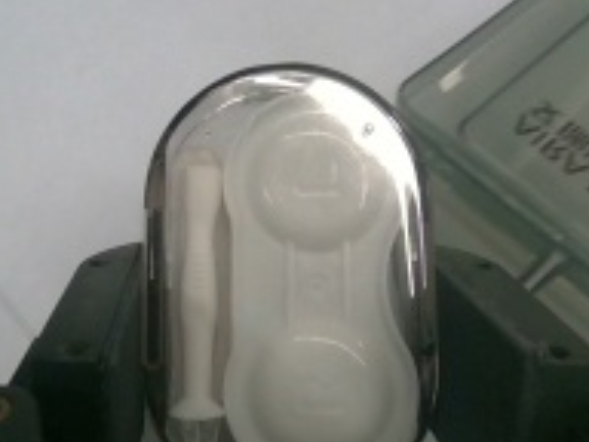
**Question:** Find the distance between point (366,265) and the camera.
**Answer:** Point (366,265) sits about 8.0 centimeters away.

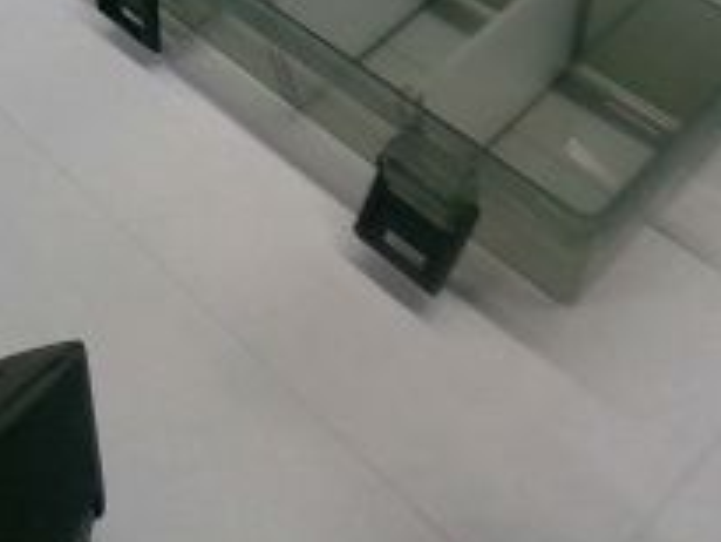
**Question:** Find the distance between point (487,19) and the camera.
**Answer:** Point (487,19) sits about 23.0 centimeters away.

